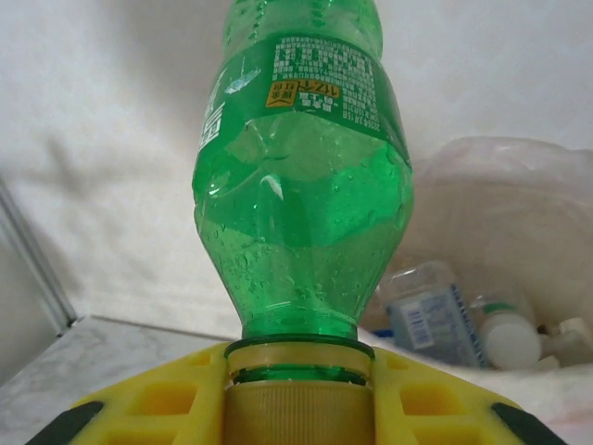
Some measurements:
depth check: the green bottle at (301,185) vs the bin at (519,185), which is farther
The bin
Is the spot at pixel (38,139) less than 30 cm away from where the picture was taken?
No
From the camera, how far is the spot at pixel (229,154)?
8.5 cm
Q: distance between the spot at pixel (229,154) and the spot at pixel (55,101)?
59.6 cm
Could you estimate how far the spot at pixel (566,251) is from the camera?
34.7 cm
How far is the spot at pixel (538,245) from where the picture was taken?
37.0 cm
